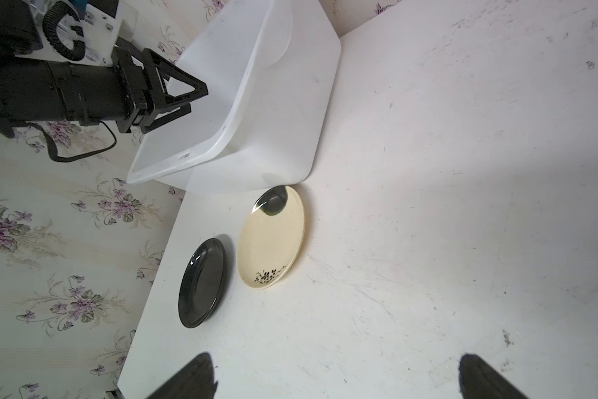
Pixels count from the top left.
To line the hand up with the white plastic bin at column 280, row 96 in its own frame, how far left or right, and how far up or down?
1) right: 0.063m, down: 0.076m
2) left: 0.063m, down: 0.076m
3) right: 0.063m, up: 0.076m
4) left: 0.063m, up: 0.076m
4)
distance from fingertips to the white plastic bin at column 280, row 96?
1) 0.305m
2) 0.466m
1)
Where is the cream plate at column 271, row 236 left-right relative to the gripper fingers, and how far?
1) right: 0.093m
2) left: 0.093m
2)
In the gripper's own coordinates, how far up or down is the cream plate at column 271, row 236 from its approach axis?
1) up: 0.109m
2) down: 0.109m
2)
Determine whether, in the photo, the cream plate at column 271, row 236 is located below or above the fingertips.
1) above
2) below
1)
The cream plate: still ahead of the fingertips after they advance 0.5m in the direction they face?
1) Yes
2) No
2)
